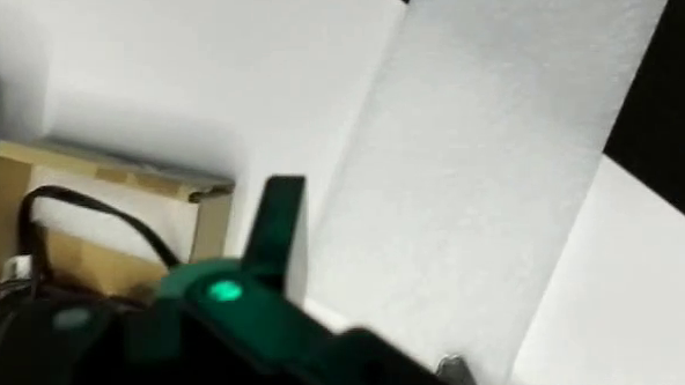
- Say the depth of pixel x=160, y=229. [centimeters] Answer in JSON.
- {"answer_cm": 44.7}
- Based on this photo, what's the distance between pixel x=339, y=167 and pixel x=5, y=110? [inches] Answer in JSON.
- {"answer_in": 8.4}
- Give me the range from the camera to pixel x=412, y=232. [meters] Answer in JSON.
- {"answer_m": 0.427}
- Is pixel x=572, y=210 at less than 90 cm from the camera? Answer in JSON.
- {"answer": true}
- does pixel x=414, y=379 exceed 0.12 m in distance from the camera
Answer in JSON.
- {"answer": false}
